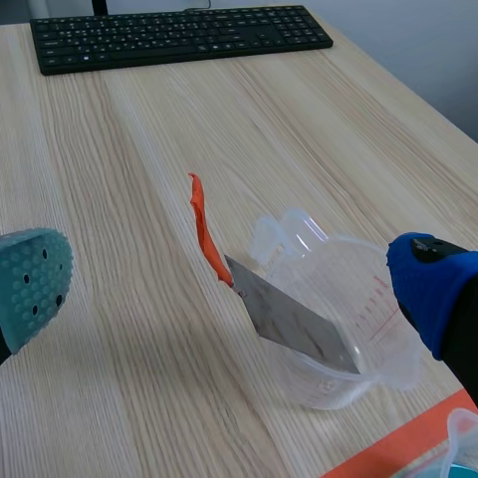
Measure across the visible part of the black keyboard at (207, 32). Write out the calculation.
Actual size: about 41.9 cm
Edges: (35, 48), (317, 22)
Size in the image = sqrt((317 - 35)^2 + (48 - 22)^2) = 283 px
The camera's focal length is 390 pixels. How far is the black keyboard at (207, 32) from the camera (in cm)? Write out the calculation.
Depth = focal length * actual size / size in the image = 390 * 41.9 / 283 = 57.7 cm
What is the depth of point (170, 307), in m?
0.30
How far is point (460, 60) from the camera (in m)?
0.71
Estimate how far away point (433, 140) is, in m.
0.49
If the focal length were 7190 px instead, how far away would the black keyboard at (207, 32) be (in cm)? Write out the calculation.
Depth = focal length * actual size / size in the image = 7190 * 41.9 / 283 = 1064.5 cm
